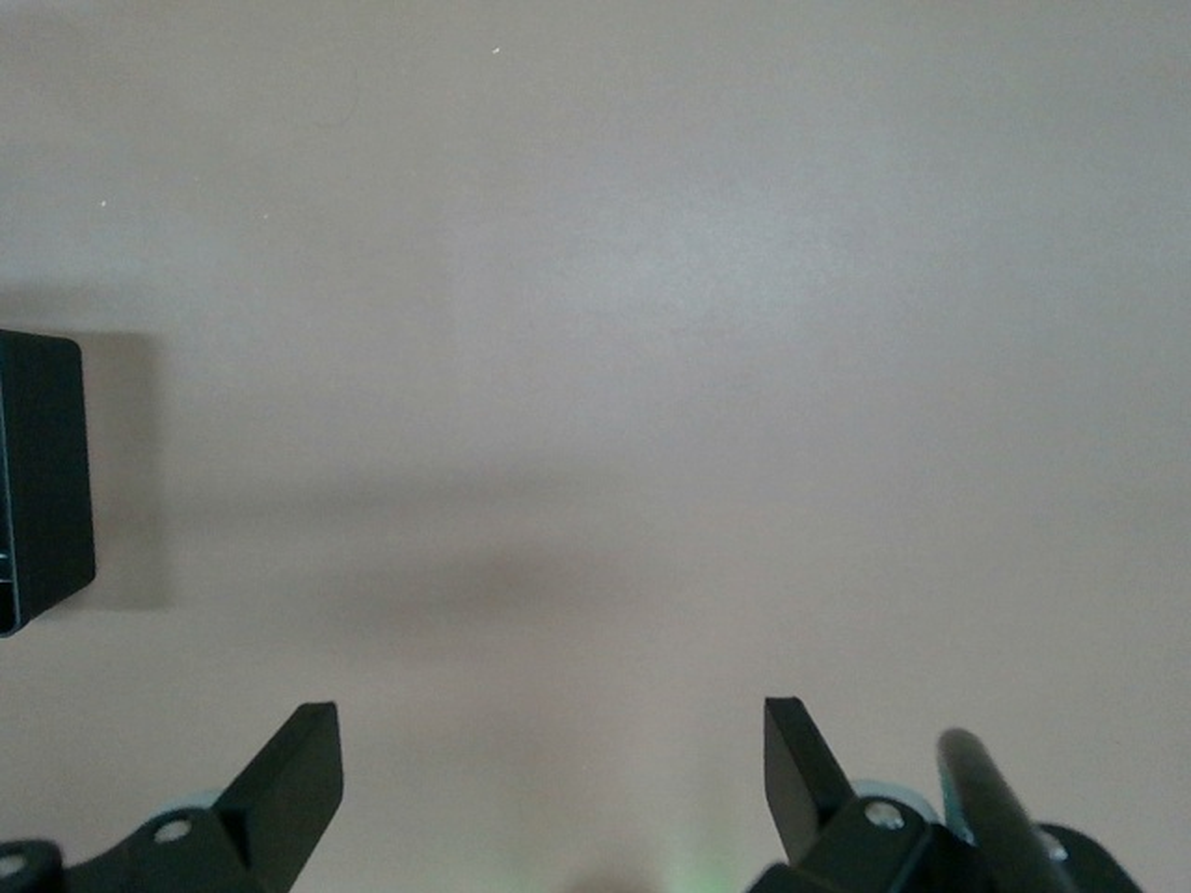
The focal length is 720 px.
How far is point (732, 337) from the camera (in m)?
0.628
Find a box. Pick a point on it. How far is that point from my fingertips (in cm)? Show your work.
Where the fingertips would meet: at (552, 711), depth ≈ 16.4 cm
Box: at (40, 484), depth ≈ 55.8 cm
Forward = object depth - fingertip depth = 55.8 - 16.4 = 39.4 cm
Right of the fingertips ≈ -42.8 cm
Down from the fingertips ≈ -3.2 cm
Total distance = √(forward² + right² + down²) = √(39.4² + (-42.8)² + (-3.2)²) = 58.3 cm
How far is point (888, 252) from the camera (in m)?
0.618
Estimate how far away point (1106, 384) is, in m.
0.632
